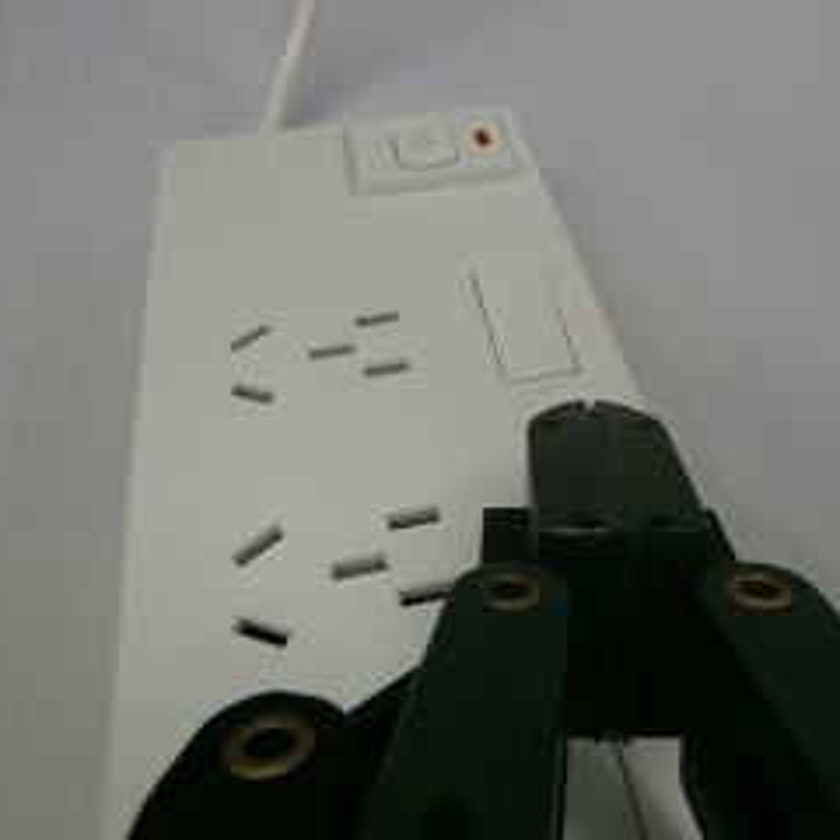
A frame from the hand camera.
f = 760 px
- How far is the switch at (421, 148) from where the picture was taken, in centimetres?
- The switch at (421, 148) sits about 17.1 centimetres away.
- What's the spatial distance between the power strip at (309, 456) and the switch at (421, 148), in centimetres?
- Around 8.4 centimetres, point to point.
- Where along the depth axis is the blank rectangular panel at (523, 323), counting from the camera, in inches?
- That's 5.5 inches.
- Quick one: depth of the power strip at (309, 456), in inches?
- The depth is 4.8 inches.
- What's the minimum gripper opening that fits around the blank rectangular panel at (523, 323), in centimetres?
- It measures about 1.4 centimetres.
